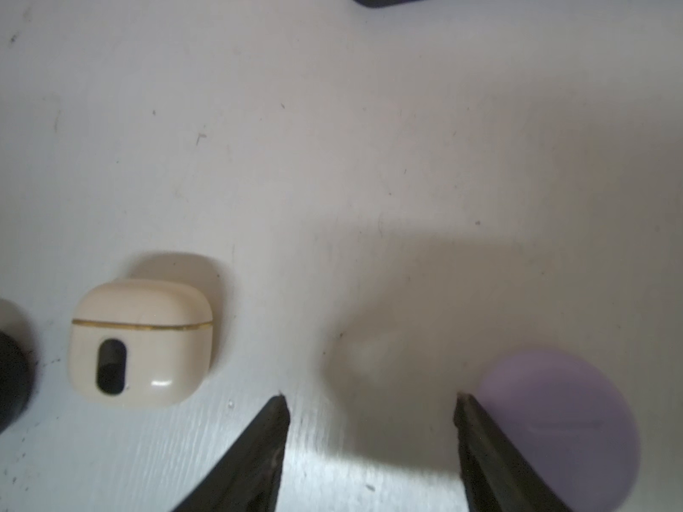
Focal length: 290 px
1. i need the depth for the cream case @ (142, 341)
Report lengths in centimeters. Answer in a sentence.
From the viewpoint of this photo, the cream case @ (142, 341) is 11.2 centimeters away.
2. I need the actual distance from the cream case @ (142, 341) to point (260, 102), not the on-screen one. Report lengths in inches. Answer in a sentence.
A string stretched from the cream case @ (142, 341) to point (260, 102) would measure 4.0 inches.
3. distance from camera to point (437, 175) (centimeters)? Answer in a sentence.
From the lens, point (437, 175) is about 11.5 centimeters away.
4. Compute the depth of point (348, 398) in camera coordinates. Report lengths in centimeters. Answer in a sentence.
In camera coordinates, point (348, 398) has a depth of 11.7 centimeters.
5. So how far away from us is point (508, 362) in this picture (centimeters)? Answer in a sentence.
From where the picture was taken, point (508, 362) is about 10.5 centimeters away.
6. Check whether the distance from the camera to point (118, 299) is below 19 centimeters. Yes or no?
yes
